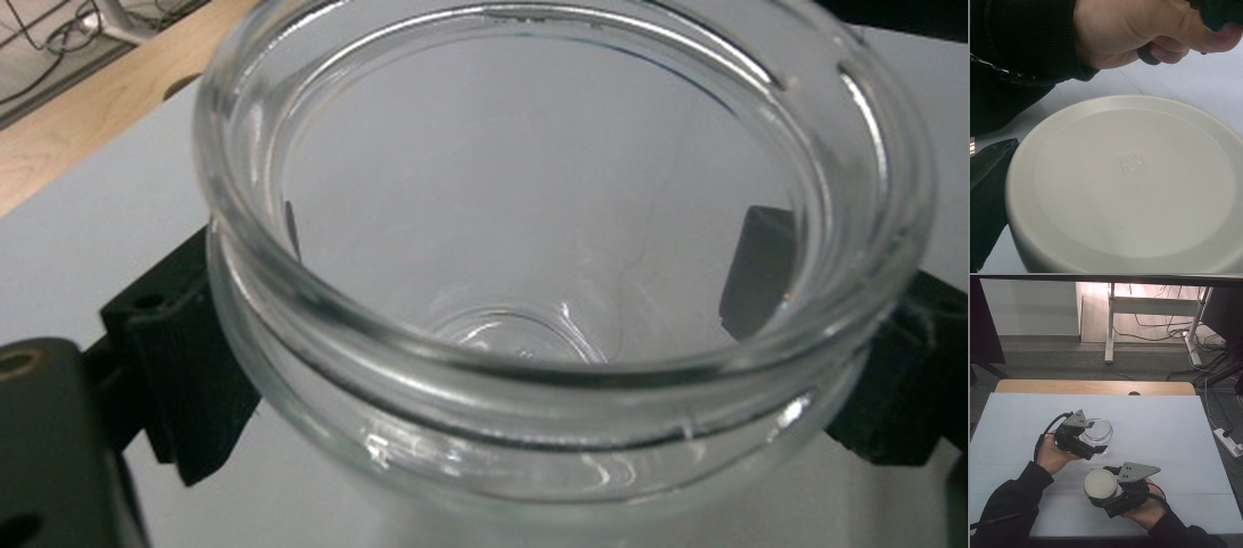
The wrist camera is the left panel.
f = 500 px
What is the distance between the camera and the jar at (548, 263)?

0.18 m.

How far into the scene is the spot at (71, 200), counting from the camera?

0.25 m.

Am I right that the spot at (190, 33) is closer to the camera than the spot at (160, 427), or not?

No.

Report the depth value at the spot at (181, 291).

0.07 m.

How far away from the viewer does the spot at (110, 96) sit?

0.33 m.

